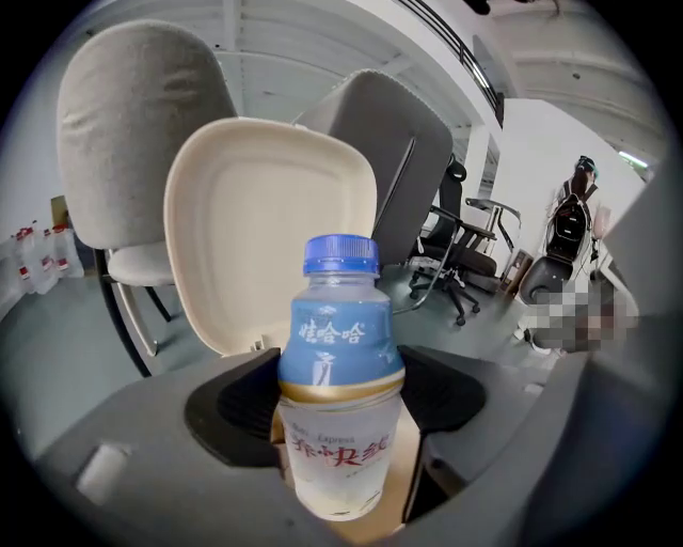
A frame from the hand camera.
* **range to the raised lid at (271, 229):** 13.8 centimetres
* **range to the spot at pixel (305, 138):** 10.2 centimetres
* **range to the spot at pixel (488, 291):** 150.9 centimetres
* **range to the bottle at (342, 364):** 5.7 centimetres
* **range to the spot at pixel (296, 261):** 16.4 centimetres
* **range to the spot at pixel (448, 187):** 103.5 centimetres
